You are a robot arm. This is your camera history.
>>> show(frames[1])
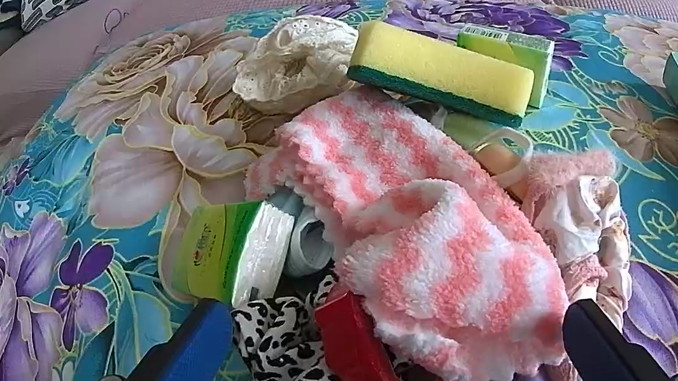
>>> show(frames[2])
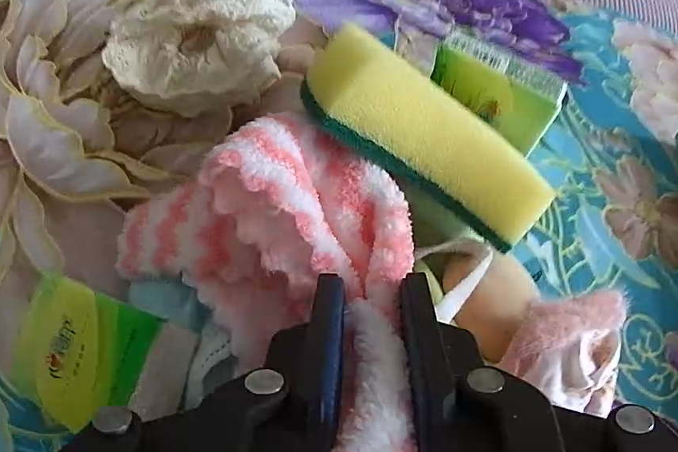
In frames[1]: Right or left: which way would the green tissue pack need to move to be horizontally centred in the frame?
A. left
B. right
A
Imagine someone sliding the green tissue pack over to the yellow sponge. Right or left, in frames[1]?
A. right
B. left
B
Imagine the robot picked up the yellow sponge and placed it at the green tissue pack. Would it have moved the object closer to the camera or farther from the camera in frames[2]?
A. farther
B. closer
A
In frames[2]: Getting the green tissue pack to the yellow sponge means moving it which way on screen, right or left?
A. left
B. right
A
